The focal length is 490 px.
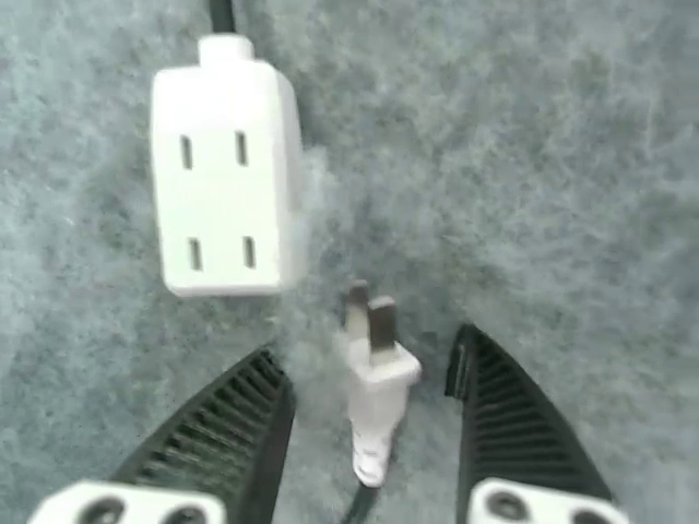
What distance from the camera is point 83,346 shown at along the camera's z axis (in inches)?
5.33

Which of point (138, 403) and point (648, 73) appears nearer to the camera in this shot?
point (648, 73)

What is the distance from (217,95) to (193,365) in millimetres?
70

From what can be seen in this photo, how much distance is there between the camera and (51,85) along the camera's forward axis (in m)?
0.128

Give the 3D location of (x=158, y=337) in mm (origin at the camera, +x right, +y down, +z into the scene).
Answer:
(-54, 20, 132)

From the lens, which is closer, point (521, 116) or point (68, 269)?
point (521, 116)

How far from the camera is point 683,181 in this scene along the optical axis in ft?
0.359

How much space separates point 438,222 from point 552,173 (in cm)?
2.8

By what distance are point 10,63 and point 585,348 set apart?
0.163m

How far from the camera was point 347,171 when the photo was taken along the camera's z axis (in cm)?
12.0

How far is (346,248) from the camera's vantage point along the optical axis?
0.401ft

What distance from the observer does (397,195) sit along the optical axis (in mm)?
119

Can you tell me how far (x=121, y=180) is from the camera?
12.8 cm

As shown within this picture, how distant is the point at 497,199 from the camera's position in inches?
4.55

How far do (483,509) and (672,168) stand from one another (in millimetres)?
85

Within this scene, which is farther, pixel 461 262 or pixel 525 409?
pixel 461 262

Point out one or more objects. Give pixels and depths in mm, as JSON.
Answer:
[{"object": "small white two-prong plug", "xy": [375, 384], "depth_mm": 111}, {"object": "white outlet socket", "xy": [225, 165], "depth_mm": 104}]

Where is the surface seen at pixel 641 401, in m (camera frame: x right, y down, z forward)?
(0.067, 0.033, 0.117)
